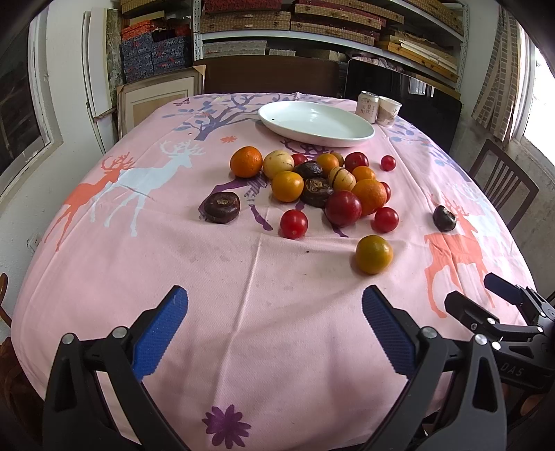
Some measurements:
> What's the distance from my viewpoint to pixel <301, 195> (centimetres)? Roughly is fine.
roughly 26 cm
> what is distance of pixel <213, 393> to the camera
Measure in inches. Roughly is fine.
roughly 4 in
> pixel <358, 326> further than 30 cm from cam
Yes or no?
no
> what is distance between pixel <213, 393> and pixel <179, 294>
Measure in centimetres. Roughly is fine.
roughly 8 cm
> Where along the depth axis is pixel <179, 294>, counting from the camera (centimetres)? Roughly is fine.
roughly 10 cm
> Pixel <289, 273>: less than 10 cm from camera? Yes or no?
no
